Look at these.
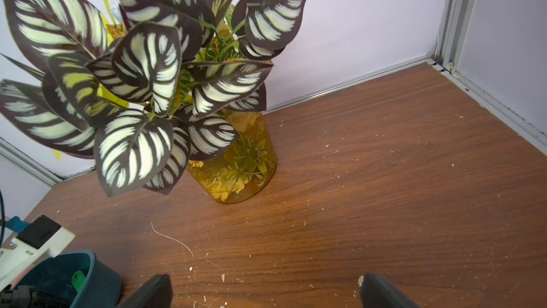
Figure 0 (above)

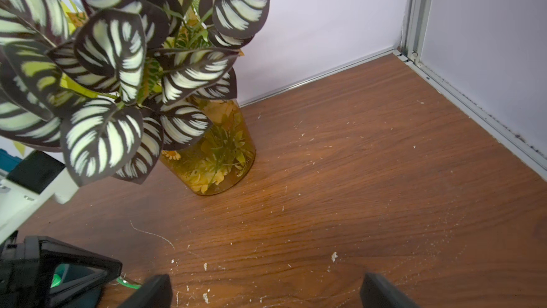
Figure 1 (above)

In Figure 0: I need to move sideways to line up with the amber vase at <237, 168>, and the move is 3.4 centimetres to the left.
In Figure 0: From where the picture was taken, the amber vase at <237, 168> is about 31.9 centimetres away.
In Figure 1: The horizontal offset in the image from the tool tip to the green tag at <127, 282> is 19.9 centimetres to the left.
